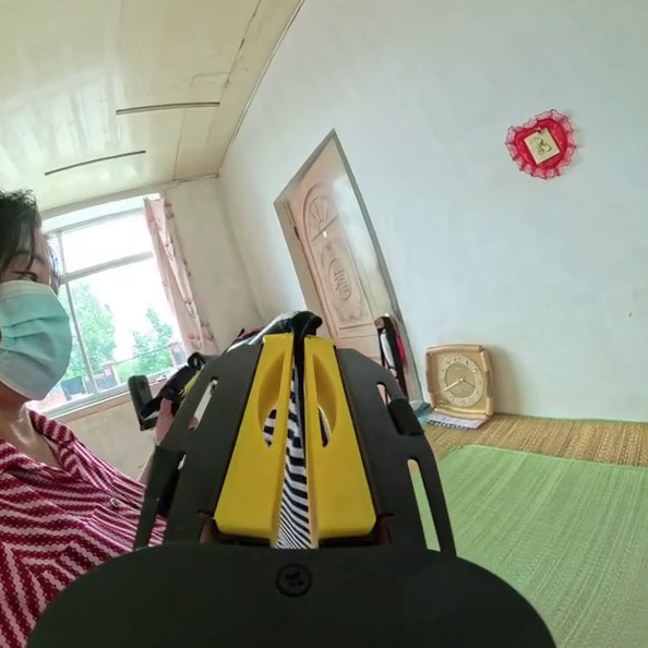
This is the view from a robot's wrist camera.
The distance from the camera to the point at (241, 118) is 2.7 metres.
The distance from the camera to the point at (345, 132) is 1.7 metres.
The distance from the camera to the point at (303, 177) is 2.3 metres.
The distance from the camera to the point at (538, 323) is 1.1 metres.
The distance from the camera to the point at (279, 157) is 2.4 metres.
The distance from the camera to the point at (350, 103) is 1.6 metres.
